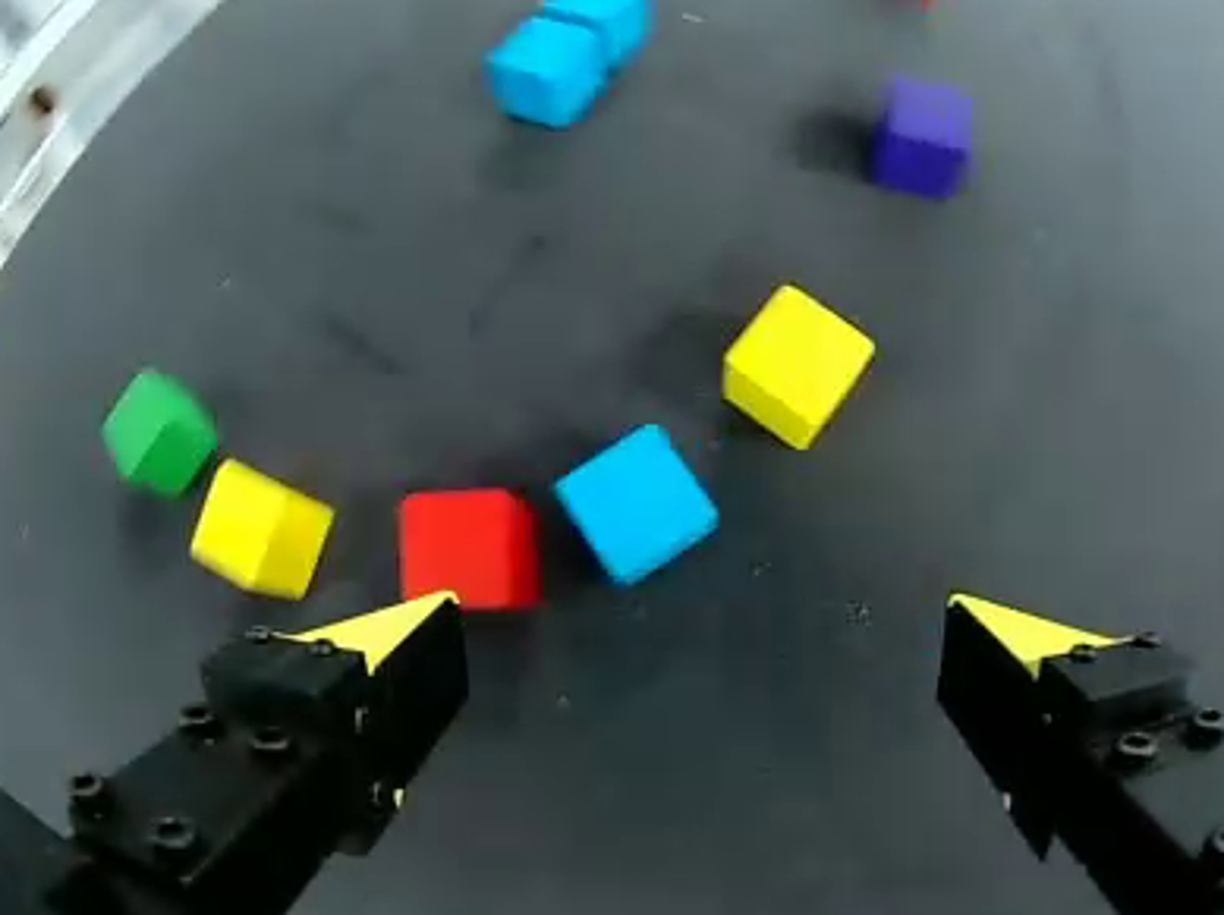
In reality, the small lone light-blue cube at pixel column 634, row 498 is 0.032 m wide.
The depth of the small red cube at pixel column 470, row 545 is 0.159 m.
